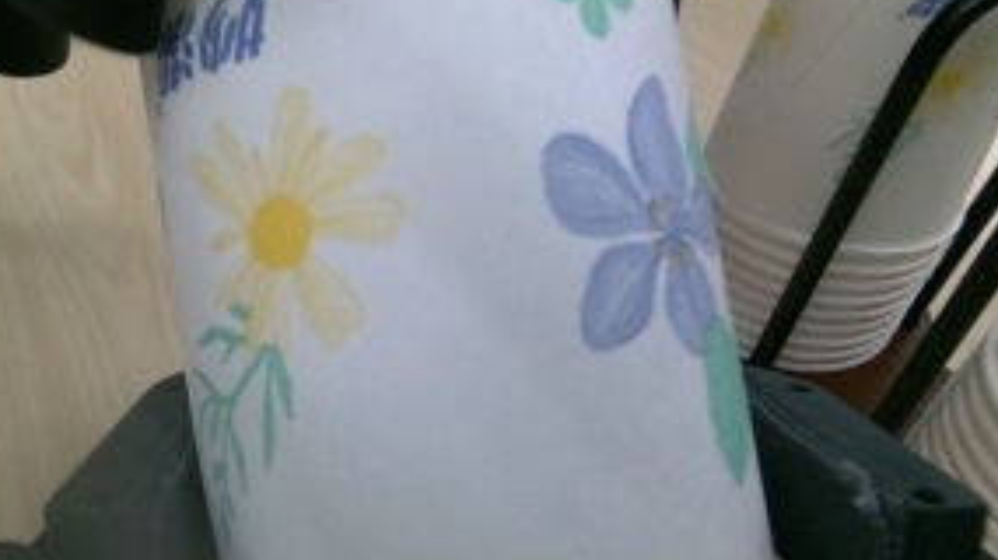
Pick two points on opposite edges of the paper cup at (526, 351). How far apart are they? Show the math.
Real size ≈ 4.9 cm
Endpoints: (192, 392), (724, 328)
Apparent size = sqrt((724 - 192)^2 + (392 - 328)^2) = 536 px
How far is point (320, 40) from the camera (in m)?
0.06
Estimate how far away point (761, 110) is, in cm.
19.2
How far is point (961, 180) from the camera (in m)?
0.18
